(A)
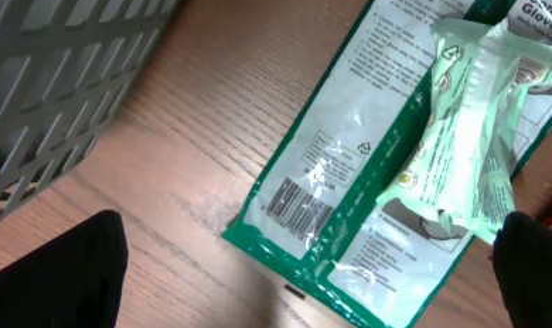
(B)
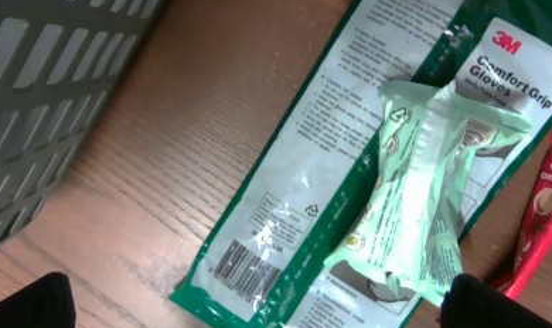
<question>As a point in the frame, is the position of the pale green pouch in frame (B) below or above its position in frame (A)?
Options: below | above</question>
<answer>below</answer>
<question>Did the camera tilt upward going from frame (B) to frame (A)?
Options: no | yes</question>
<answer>no</answer>
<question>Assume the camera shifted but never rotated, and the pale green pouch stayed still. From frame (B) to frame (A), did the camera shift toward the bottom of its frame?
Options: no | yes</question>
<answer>yes</answer>
